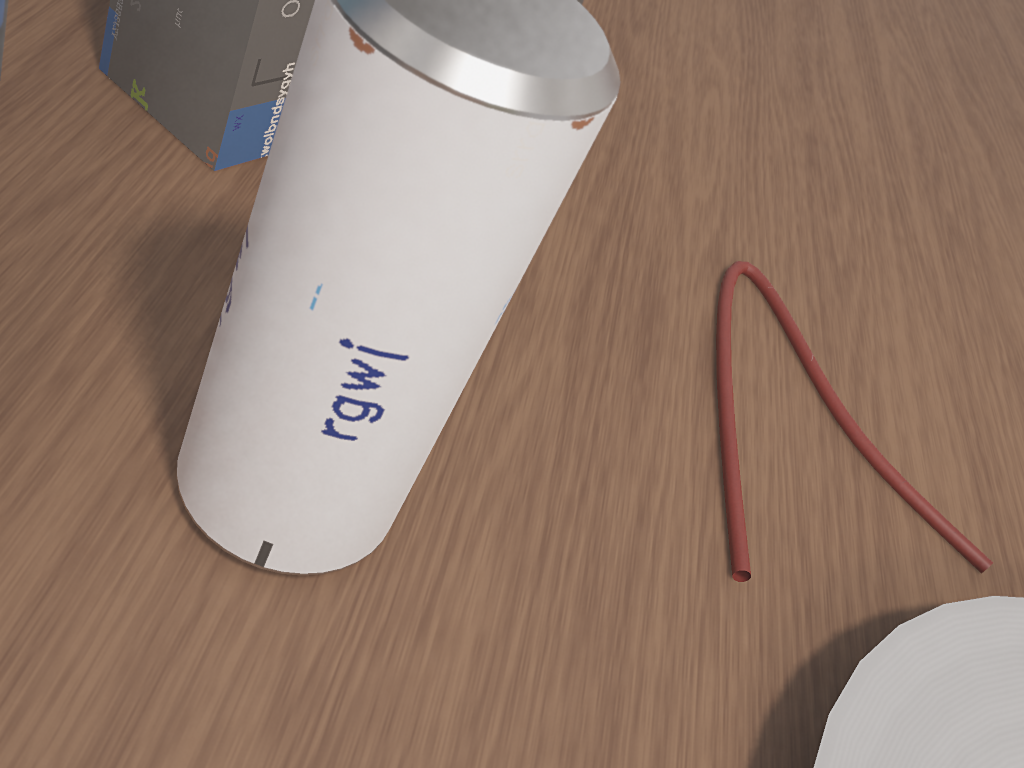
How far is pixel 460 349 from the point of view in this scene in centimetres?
20.8

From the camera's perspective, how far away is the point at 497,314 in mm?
210

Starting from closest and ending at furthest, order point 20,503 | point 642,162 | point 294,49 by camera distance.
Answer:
point 20,503
point 294,49
point 642,162

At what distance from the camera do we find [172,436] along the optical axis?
0.264 metres

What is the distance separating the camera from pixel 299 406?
8.27 inches

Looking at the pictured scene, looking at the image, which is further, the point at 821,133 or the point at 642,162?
the point at 821,133

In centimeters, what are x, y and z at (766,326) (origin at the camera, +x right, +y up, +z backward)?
(9.6, 2.2, -41.0)

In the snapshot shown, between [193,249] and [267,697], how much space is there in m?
0.142

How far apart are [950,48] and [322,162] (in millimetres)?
715

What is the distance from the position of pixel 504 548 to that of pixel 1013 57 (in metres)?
0.726

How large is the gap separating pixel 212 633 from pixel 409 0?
0.451ft

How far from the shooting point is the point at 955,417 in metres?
0.418

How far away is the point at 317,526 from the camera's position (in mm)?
234

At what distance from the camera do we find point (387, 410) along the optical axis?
0.211 metres

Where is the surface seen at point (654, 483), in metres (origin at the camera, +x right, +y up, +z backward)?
(0.042, -0.029, -0.322)

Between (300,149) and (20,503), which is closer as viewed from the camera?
(300,149)

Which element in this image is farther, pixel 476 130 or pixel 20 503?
pixel 20 503

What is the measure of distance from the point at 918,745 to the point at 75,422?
21.9cm

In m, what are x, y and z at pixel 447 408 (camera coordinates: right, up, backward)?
(-0.013, -0.005, -0.226)

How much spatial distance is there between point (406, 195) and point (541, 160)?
2.3 cm

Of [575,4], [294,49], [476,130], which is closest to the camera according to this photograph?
[476,130]

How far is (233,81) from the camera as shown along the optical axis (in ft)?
1.056

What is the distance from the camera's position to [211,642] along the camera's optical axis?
0.756 feet
